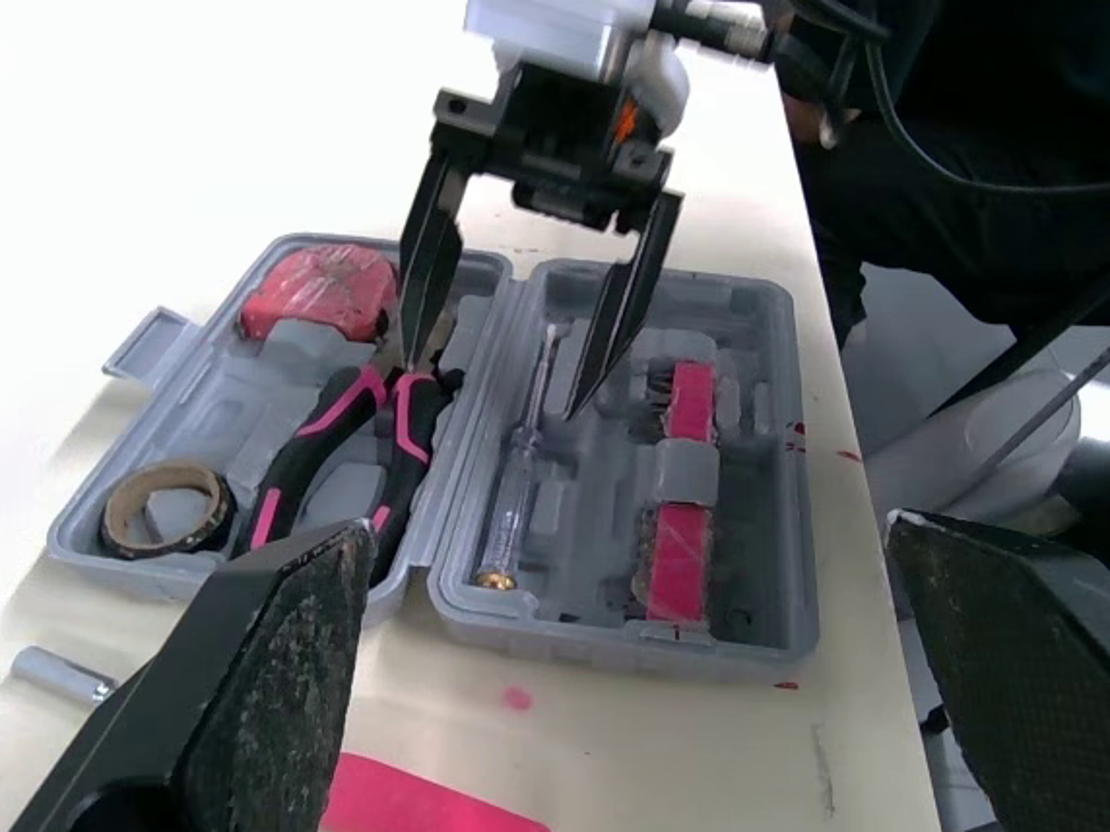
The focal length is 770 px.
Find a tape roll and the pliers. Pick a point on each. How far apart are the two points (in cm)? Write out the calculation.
Tape roll: at (179, 474), depth ~ 25.6 cm
Pliers: at (356, 392), depth ~ 28.1 cm
Difference in the image plane ~ 6.1 cm
Depth difference = 28.1 - 25.6 = 2.5 cm
Total distance = sqrt(difference in the image plane**2 + depth difference**2) = sqrt(6.1**2 + 2.5**2) = 6.6 cm
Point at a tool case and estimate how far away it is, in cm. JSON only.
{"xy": [231, 396], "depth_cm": 29.3}
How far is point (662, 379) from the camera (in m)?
0.30
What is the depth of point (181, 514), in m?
0.25
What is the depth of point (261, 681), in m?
0.07
